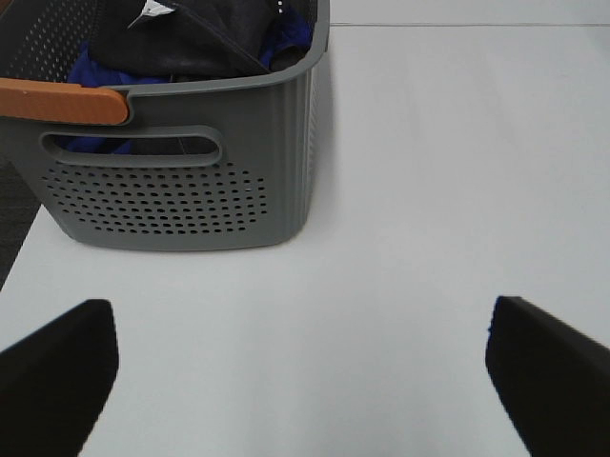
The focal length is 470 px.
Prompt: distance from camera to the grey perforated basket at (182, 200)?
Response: roughly 14.5 inches

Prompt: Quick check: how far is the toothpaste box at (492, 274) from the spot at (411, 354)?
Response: not in the image

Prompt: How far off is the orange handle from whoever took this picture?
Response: roughly 11.1 inches

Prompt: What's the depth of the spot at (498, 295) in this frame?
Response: roughly 16.0 inches

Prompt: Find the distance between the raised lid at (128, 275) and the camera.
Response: can't see any raised lid

